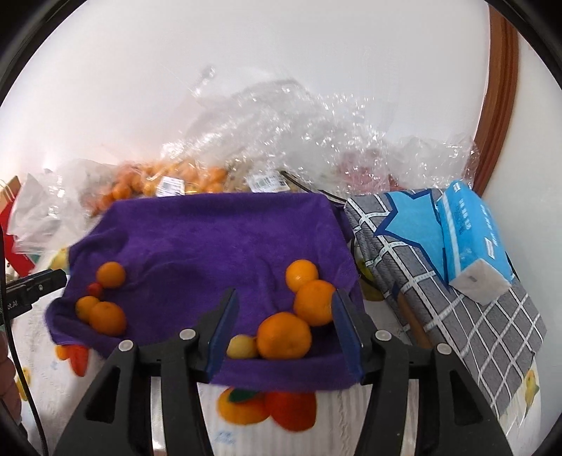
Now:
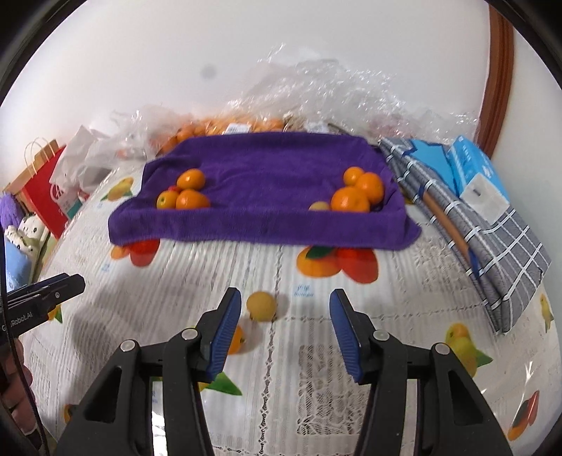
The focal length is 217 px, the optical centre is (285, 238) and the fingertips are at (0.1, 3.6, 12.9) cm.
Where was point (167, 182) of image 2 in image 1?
[90, 272]
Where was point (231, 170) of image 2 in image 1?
[155, 255]
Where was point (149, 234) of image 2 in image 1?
[79, 341]
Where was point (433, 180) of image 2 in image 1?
[414, 281]
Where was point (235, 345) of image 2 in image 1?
out of view
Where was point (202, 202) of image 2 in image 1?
[115, 322]
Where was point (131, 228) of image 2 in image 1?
[63, 331]
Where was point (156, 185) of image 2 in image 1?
[79, 278]
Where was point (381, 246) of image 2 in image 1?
[322, 389]
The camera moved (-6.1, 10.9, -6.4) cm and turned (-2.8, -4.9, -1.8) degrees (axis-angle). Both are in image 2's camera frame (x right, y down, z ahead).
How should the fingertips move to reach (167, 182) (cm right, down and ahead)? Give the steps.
In image 1: (90, 272)
Lens distortion: too large to triangulate
Depth: about 27.5 cm
Right of the camera: about -17.2 cm
Down from the camera: about -8.3 cm
From the fingertips = (right, down, depth) - fingertips = (-17.2, -8.3, 27.5) - (0.1, 3.6, 12.9) = (-17.3, -11.9, 14.6) cm
Between the fingers? no
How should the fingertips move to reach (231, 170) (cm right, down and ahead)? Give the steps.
In image 1: (155, 255)
Lens distortion: too large to triangulate
Depth: about 31.1 cm
Right of the camera: about -8.2 cm
Down from the camera: about -10.4 cm
From the fingertips = (right, down, depth) - fingertips = (-8.2, -10.4, 31.1) - (0.1, 3.6, 12.9) = (-8.3, -14.0, 18.2) cm
Between the fingers? no
